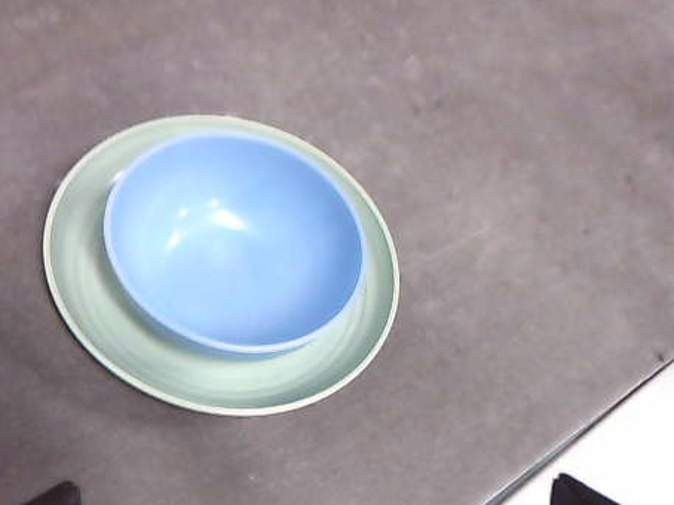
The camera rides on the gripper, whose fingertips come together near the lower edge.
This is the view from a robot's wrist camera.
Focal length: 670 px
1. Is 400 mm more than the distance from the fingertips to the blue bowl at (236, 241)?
yes
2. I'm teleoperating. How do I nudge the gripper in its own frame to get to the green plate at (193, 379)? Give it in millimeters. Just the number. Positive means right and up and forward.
[-67, -76, 221]
